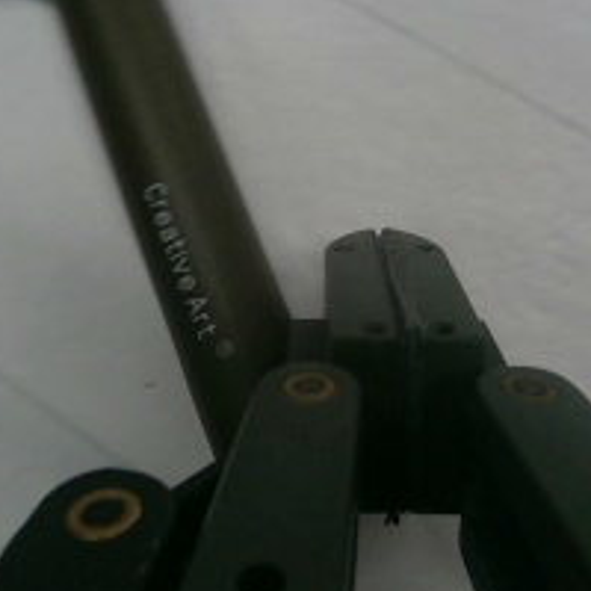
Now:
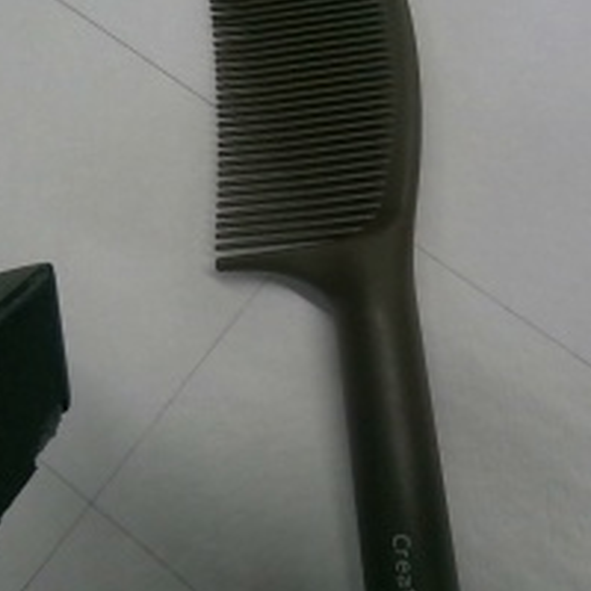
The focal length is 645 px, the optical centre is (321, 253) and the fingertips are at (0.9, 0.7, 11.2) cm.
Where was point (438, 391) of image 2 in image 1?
[207, 57]
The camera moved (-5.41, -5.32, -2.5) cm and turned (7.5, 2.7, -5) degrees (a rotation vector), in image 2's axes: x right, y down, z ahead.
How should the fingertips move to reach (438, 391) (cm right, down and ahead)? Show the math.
Same point in image 1: (207, 57)
Lens distortion: small
With the camera's turn undone = (207, 57) rotated by (-7.5, -2.7, 5) degrees = (193, 135)
Shift in y = 135 - 391 = -256 px
Pixels from centre = 135 - 253 = -118 px
Depth = (focal length · move down - pixels from centre · move ahead) / shift = (645 · (-5.32) - (-118) · (-2.5)) / (-256) = (-3431.4 - 295) / (-256) = -3726.4 / (-256) = 14.6 cm
Right of the camera = (x - centre x) · depth / focal length = (438 - 321) · 14.6 / 645 = 2.6 cm
Down from the camera = (y - centre y) · depth / focal length = (391 - 253) · 14.6 / 645 = 3.1 cm
Offset = (right, down, depth) - fingertips = (2.6, 3.1, 14.6) - (0.9, 0.7, 11.2) = (1.7, 2.4, 3.4) cm
Is that point where the fingertips would close? no
